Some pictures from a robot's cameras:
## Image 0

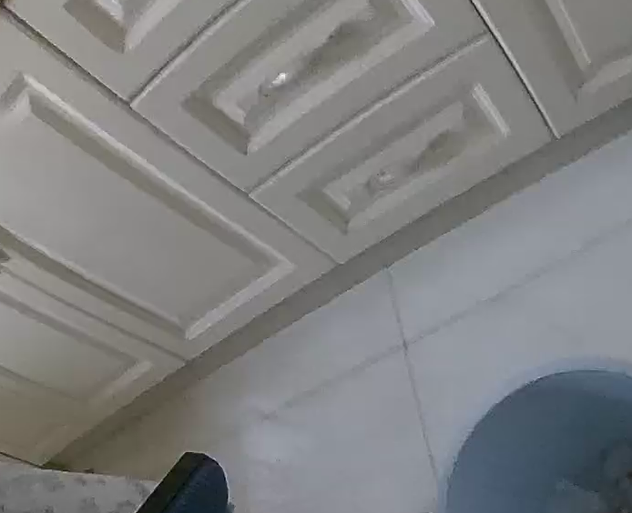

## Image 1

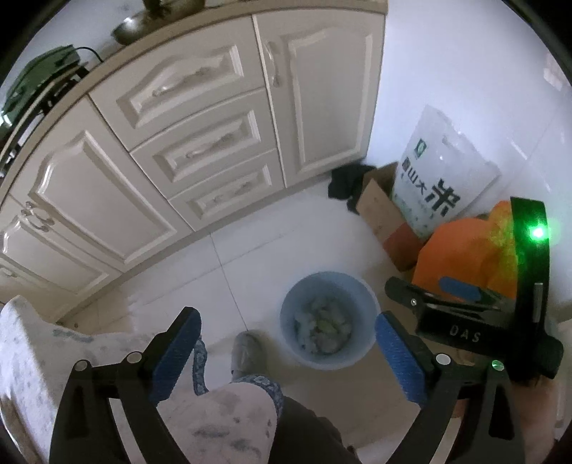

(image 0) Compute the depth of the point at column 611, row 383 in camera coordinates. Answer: 41.2 cm
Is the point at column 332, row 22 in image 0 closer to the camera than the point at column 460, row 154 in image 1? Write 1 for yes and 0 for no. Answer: 0
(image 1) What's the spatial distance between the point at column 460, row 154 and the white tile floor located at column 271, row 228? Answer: 63.0 cm
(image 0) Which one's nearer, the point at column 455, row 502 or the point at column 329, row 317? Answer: the point at column 455, row 502
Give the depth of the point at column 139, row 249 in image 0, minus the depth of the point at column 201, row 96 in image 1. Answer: 49.9 cm
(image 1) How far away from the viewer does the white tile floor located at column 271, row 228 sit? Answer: 80.4 cm
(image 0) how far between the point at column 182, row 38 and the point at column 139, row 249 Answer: 36.3 cm
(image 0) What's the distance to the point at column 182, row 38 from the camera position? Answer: 60.2 cm
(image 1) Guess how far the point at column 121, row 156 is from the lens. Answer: 35.9 cm
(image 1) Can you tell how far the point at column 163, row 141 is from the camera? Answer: 39.3 cm
